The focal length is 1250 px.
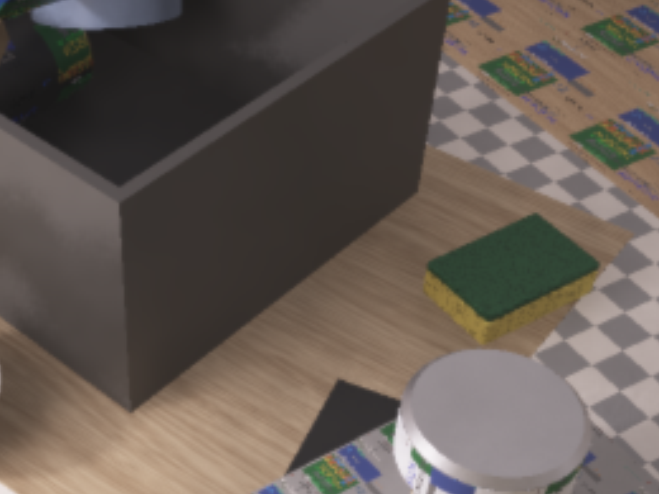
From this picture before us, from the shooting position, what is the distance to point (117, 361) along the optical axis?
74.5 centimetres

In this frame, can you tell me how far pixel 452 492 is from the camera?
0.556 meters

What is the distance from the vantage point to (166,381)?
0.785 m

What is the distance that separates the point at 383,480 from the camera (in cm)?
64.3

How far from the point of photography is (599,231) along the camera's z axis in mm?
933

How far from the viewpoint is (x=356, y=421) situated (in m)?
0.727

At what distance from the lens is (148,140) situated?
975 millimetres
